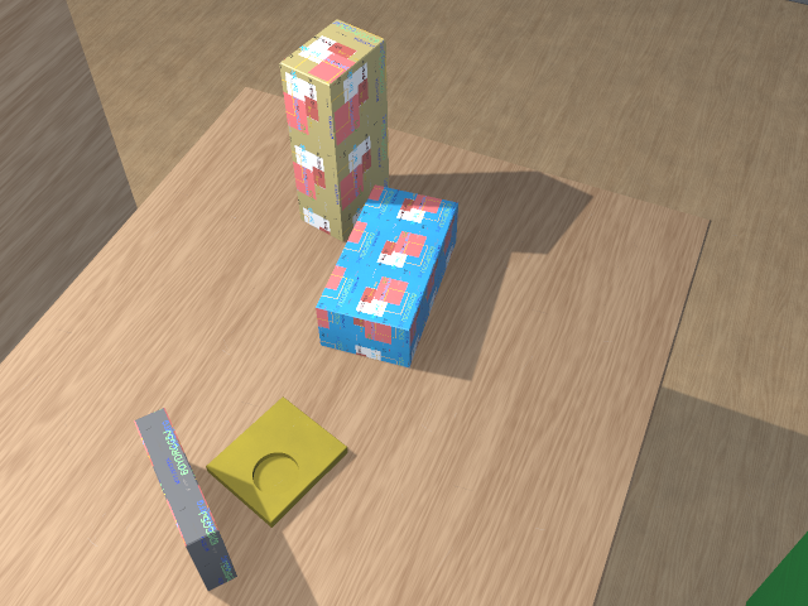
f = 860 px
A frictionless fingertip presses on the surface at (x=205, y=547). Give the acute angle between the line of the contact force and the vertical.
90 degrees

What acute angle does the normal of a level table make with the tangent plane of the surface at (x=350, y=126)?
0 degrees

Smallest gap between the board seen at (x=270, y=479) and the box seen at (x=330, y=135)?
7.1 inches

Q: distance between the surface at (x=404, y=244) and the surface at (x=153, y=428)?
10.4 inches

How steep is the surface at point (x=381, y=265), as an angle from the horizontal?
0 degrees

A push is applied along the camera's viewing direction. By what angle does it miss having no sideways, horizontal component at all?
39 degrees

